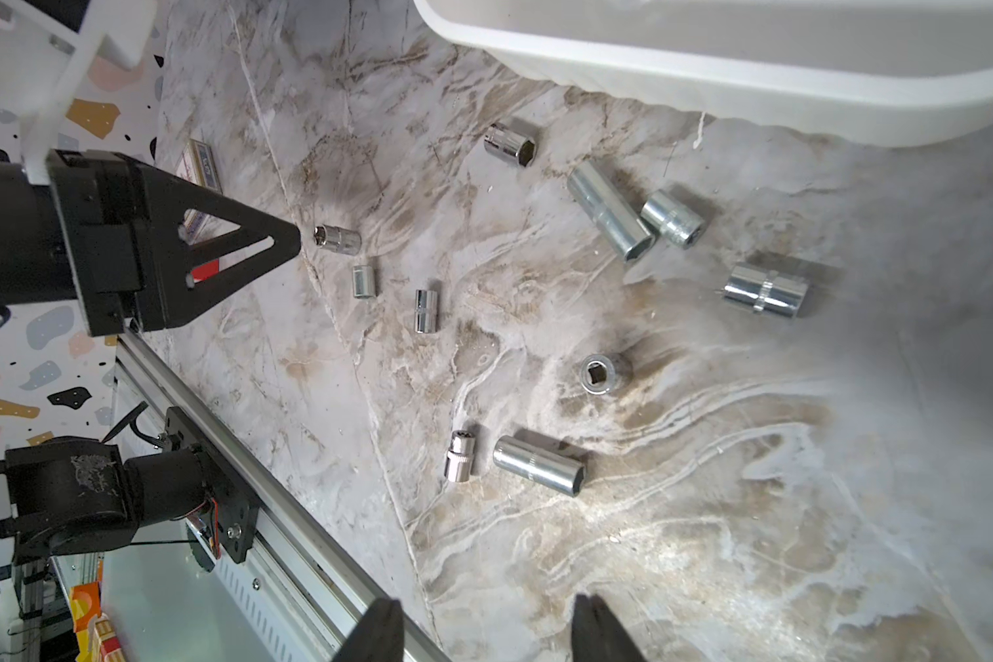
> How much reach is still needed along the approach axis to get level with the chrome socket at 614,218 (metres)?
0.142 m in the pointing direction.
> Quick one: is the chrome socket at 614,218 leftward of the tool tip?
Nope.
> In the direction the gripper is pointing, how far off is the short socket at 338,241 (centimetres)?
It's 24.7 cm.
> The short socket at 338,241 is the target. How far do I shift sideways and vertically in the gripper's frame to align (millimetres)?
Go 108 mm to the left and 25 mm up.
